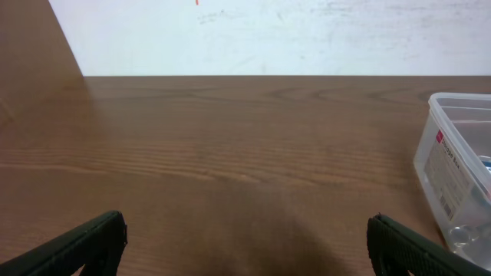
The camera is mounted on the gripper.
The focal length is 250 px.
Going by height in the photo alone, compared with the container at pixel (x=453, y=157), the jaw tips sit lower.
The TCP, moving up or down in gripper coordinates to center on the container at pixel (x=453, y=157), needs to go 4.2 centimeters down.
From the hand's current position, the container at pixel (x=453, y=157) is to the right.
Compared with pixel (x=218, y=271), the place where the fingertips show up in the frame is higher.
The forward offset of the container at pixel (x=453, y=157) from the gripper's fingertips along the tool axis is 12.3 centimeters.
